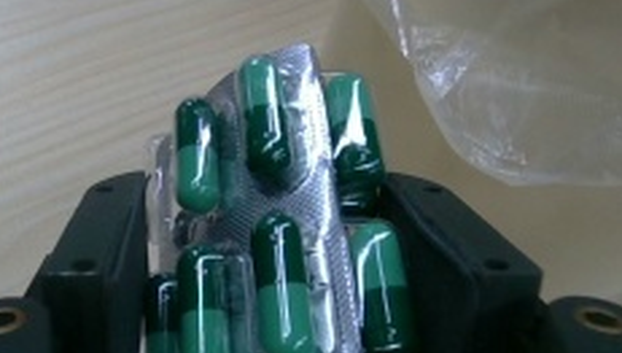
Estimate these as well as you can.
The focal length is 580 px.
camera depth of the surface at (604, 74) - 15.2 cm
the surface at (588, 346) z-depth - 6.8 cm
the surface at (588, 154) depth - 15.5 cm
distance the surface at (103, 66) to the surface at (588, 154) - 19.0 cm
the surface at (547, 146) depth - 16.0 cm
